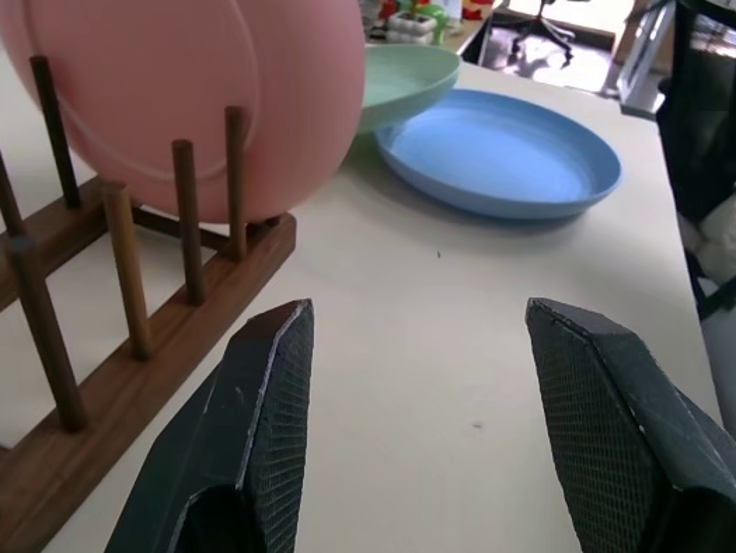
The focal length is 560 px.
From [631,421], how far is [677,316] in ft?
0.947

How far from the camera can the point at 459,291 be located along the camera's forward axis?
303 mm

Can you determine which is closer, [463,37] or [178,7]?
[178,7]

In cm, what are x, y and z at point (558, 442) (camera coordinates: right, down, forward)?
(3.1, 2.7, 9.1)

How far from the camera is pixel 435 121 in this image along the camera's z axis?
1.567ft

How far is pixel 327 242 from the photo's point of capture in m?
0.321

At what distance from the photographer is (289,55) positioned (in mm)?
218

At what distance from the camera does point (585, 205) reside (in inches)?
14.52

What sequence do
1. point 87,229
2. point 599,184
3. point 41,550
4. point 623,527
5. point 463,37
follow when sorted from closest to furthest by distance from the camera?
1. point 623,527
2. point 41,550
3. point 87,229
4. point 599,184
5. point 463,37

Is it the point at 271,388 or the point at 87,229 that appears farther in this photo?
the point at 87,229

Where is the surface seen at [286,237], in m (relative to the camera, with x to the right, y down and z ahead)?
(-0.044, -0.021, 0.298)

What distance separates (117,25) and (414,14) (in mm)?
971

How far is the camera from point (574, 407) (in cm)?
8.2

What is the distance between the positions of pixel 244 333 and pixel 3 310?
8.64 inches

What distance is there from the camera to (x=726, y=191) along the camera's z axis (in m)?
0.950

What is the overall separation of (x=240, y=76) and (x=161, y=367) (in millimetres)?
120

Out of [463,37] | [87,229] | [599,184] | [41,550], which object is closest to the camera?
[41,550]

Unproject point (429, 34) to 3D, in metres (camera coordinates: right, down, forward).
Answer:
(0.118, -0.464, 1.051)

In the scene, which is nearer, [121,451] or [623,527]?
[623,527]

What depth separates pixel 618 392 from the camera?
6.9 cm

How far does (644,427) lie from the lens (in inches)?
2.48

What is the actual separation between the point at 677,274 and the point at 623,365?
0.320m

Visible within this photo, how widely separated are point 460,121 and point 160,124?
0.981 feet
